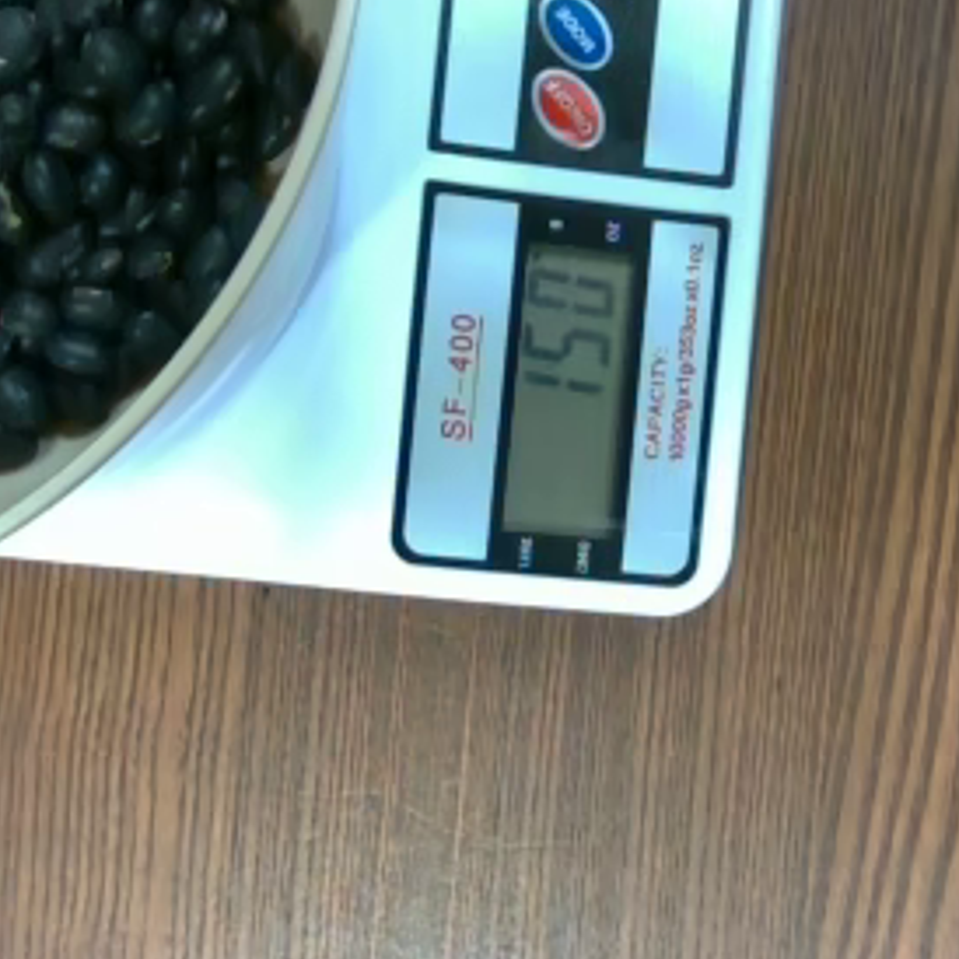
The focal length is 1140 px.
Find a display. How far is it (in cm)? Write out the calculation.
Pixel: (568, 351)
Edge pixels: (558, 537), (580, 248)
Apparent size = √((580 - 558)² + (537 - 248)²) = 290 px
Actual size ≈ 5.2 cm
Distance = focal length · actual size / apparent size = 1140 · 5.2 / 290 = 20.4 cm
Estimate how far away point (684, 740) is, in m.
0.221
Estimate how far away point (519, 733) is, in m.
0.222
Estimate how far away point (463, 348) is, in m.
0.202
